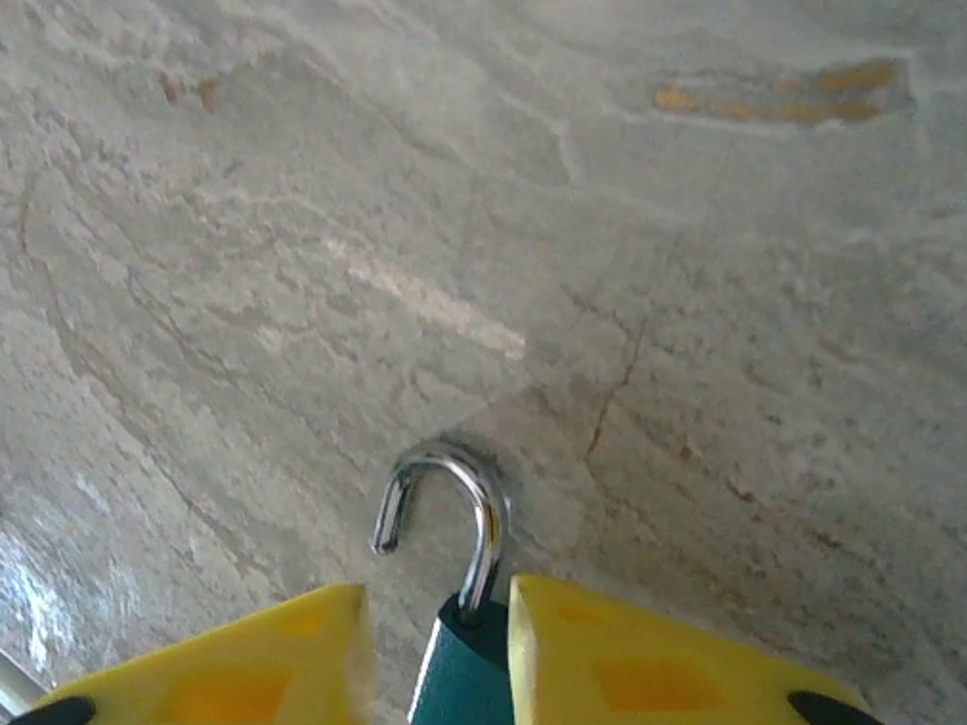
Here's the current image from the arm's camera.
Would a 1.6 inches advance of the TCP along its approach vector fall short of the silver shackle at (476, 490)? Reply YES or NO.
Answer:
NO
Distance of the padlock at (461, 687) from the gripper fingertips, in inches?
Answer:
0.8 inches
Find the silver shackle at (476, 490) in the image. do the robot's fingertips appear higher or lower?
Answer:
lower
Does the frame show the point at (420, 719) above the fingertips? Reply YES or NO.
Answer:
NO
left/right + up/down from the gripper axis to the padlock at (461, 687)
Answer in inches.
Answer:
0.1 inches right, then 0.8 inches down
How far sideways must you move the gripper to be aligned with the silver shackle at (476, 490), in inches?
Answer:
0.2 inches right
